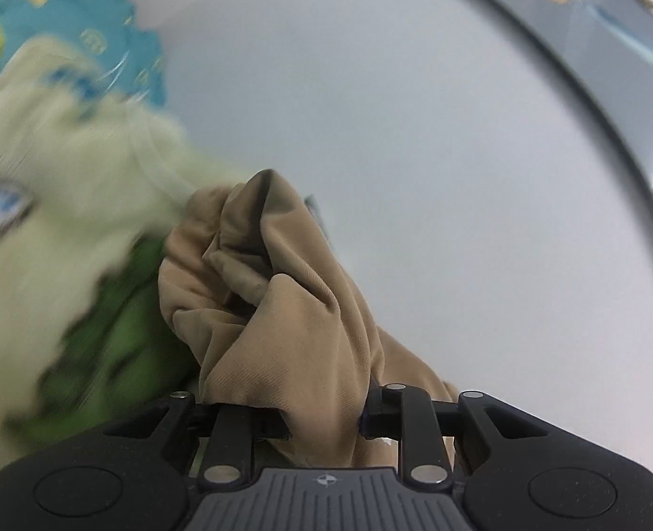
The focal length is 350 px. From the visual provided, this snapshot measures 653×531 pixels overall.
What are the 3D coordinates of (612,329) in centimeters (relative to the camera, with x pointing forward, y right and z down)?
(38.8, 42.1, 8.7)

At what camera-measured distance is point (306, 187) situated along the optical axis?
599 mm

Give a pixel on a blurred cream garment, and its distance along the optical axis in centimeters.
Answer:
(40, 222), 16.5 centimeters

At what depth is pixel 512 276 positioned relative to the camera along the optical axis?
45.8 centimetres

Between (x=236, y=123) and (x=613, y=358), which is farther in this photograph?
(x=236, y=123)

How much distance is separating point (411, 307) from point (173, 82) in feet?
2.847

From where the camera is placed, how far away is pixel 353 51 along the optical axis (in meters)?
0.637

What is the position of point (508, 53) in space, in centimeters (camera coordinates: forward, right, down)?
(51.7, 34.1, -40.7)

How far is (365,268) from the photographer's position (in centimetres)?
53.5

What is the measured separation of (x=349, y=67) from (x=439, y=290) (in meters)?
0.472

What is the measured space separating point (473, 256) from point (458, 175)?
0.130 meters

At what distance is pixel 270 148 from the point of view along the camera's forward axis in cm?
64.7

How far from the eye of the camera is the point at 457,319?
47.5 centimetres

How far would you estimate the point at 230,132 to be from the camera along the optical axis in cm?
69.3

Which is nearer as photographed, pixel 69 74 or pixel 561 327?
pixel 69 74

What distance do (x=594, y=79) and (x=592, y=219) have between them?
261 millimetres

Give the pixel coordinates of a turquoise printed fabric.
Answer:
[63, 19]

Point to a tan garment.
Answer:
(286, 317)

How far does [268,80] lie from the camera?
700 millimetres
